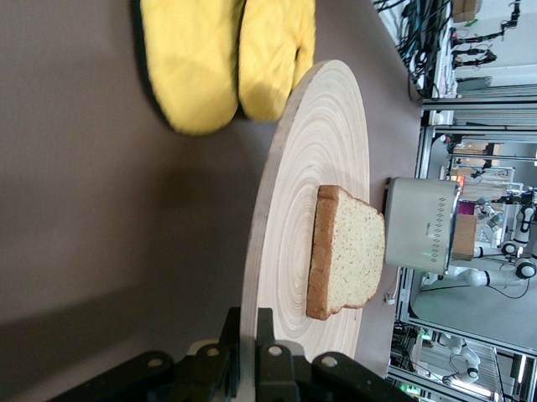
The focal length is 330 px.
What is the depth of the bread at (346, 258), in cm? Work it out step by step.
Physical span ≈ 10.2 cm
Edges: (341, 309), (353, 197)
Apparent span = √((353 − 341)² + (309 − 197)²) = 113 px
Distance from the camera = focal length × physical span ÷ apparent span = 330 × 10.2 ÷ 113 = 29.8 cm
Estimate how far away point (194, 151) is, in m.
0.25
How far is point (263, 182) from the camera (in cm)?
15.2
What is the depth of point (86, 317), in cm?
19.0
